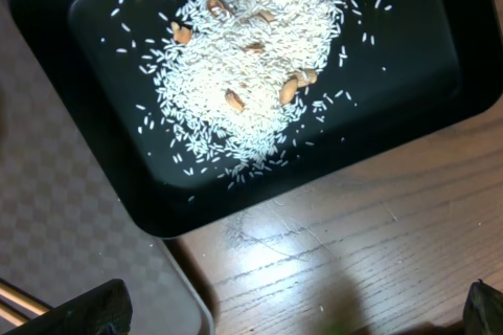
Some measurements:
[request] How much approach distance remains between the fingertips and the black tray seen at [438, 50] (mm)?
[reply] about 196 mm
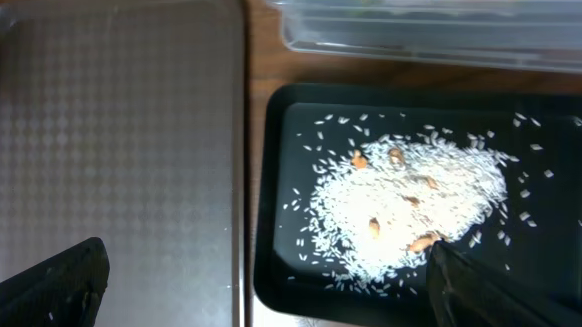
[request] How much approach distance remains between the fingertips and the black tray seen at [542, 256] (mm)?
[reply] about 133 mm
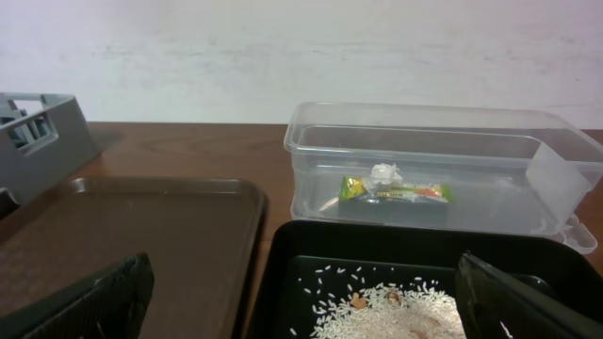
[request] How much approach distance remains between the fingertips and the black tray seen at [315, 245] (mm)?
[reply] about 181 mm
